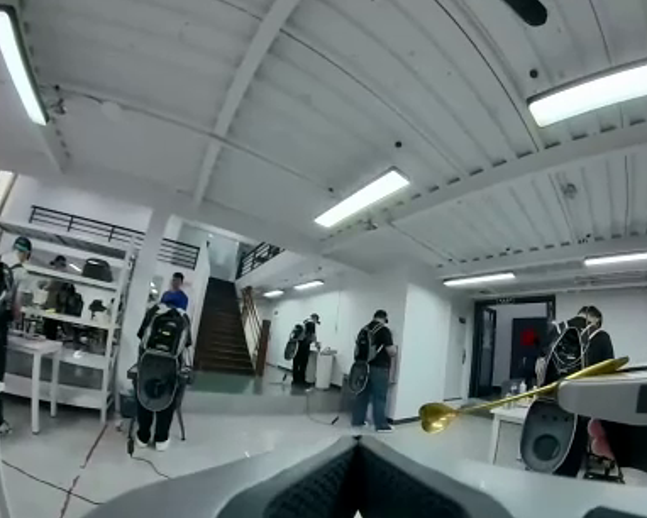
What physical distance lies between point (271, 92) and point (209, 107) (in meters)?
0.60

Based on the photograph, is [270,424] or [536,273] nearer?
[270,424]

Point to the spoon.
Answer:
(517, 395)

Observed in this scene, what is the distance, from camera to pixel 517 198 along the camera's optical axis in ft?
7.68

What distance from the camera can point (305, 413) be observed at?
3.63 metres

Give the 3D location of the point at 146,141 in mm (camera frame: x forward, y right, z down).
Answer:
(2484, -1887, -1326)

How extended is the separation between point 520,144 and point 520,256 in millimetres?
2278

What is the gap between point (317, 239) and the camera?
172.96 inches

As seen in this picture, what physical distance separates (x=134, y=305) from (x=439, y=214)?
12.914 ft

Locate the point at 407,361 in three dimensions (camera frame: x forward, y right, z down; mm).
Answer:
(3759, 1362, 1647)

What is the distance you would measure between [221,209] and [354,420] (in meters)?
3.63

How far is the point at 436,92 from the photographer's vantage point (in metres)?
1.60

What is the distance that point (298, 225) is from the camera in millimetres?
4024

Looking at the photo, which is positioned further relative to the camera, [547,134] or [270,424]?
[270,424]

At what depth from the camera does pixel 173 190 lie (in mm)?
3410

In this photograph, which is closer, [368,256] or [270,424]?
[270,424]

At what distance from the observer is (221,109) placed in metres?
2.09

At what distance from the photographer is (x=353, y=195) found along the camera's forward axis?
225.5 centimetres
